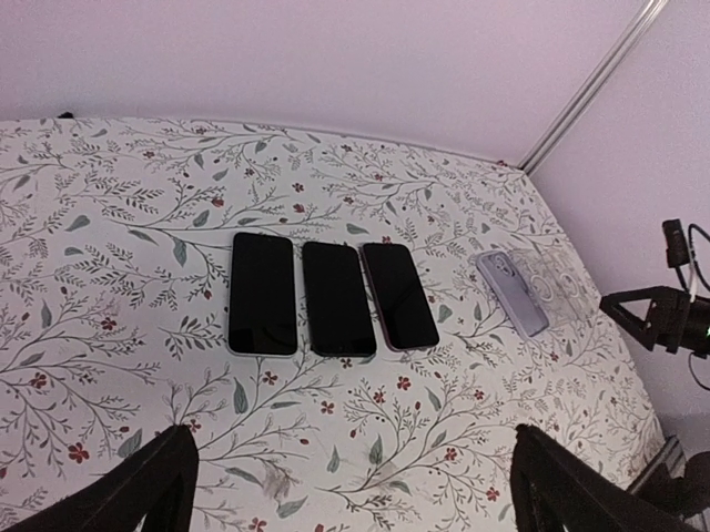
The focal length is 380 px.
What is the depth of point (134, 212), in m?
0.39
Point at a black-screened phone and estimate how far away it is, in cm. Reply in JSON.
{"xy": [262, 290], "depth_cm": 38.7}
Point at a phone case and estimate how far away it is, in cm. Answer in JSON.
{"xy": [496, 266], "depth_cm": 56.2}
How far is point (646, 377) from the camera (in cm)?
58.3
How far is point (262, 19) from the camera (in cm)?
43.9
